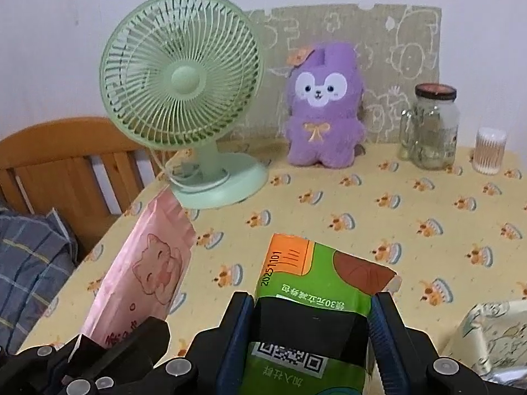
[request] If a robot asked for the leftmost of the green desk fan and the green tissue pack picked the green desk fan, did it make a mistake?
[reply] No
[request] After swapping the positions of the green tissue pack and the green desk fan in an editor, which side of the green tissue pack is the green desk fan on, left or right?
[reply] Right
